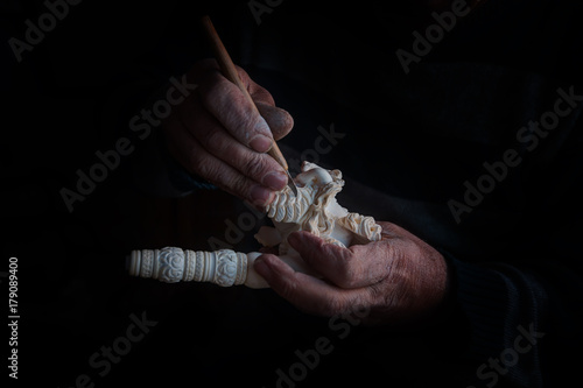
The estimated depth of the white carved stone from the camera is 51.6 centimetres.
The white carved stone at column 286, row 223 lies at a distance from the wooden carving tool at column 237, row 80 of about 11.0 centimetres.
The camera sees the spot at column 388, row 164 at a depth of 60.4 centimetres.
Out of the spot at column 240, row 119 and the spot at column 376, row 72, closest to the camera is the spot at column 240, row 119.
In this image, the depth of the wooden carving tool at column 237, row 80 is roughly 48.6 centimetres.
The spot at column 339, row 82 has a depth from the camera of 61.6 centimetres.
